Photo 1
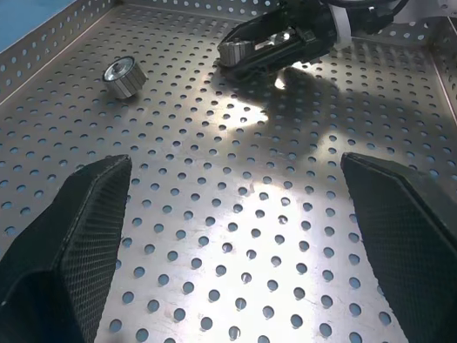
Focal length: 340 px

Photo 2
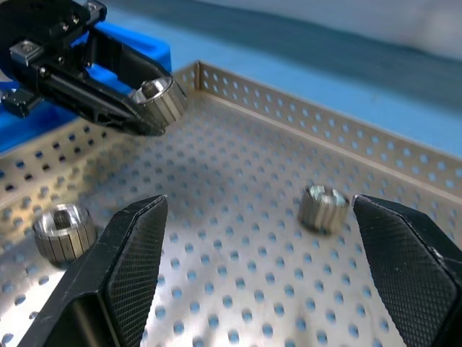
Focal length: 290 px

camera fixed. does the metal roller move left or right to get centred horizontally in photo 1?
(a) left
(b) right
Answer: b
